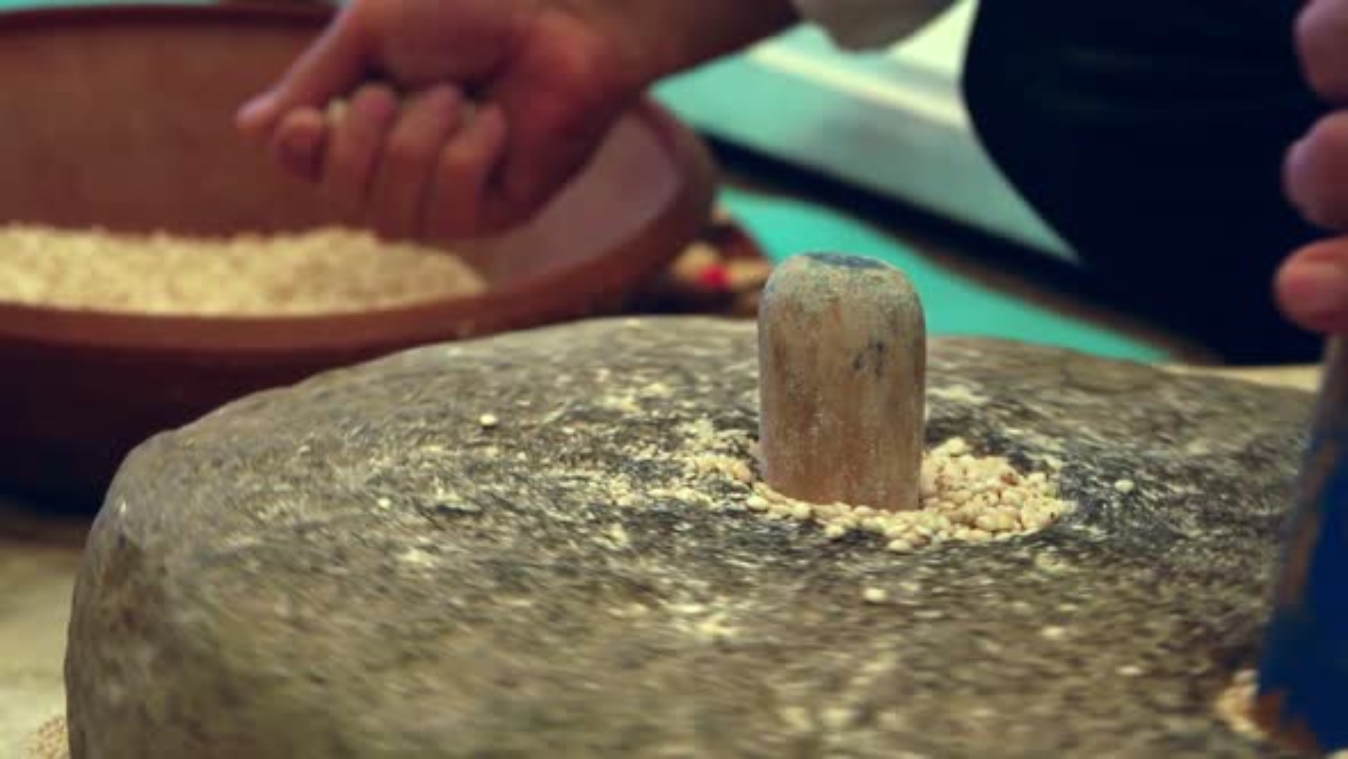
Q: Looking at this picture, how long is the pile of crushed wheat at <942, 504>? Reply in plain English.
A: That's around 10.4cm.
Q: If I'm looking through this camera, how far away is the pile of crushed wheat at <942, 504>? Reply in plain English.
A: 104.3cm, roughly.
Q: How wide must the gripper open to fit around the wooden handle on stone at <841, 382>? Reply in plain English.
A: Around 5.4cm across.
Q: From this vantage point, how far off is the wooden handle on stone at <841, 382>? Reply in plain English.
A: About 103.8cm.
